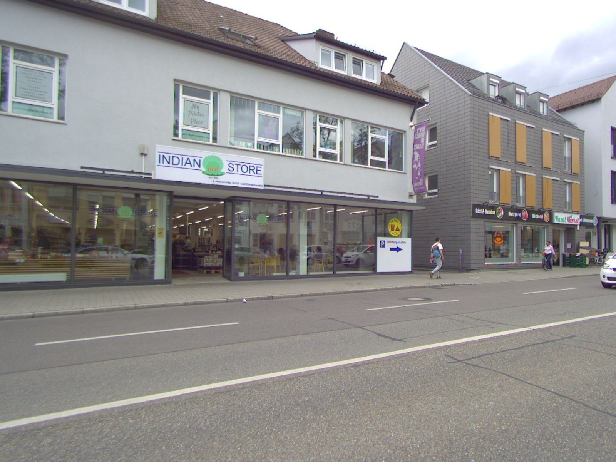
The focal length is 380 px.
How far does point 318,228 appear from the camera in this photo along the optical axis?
66.4 feet

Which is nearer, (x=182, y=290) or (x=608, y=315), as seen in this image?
(x=608, y=315)

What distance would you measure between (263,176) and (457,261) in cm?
1157

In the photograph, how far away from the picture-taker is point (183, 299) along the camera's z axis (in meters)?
9.46

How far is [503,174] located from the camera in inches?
826

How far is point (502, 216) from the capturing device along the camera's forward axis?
21.0 metres

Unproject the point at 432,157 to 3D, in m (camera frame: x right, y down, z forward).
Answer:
(7.24, -4.10, 21.85)

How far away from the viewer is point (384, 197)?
1707cm

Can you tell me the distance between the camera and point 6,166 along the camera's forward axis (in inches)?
380

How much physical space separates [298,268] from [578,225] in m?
21.0

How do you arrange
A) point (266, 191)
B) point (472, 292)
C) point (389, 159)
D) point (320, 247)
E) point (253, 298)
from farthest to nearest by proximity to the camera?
point (320, 247)
point (389, 159)
point (266, 191)
point (472, 292)
point (253, 298)

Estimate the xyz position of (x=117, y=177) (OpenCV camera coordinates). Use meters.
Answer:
(-5.36, -1.44, 10.84)

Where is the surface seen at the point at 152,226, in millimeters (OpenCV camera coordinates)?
(-5188, -127, 12802)

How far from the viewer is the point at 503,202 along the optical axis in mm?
21021

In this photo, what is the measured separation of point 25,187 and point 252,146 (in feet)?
27.1

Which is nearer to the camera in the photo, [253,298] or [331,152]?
[253,298]

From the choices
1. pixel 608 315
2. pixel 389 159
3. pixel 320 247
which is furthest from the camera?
pixel 320 247

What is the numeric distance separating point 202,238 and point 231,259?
2106cm

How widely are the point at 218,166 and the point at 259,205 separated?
423cm

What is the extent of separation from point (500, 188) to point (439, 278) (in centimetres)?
962

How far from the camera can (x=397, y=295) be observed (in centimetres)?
1023

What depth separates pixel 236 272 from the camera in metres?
14.1

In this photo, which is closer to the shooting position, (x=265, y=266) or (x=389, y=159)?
(x=265, y=266)
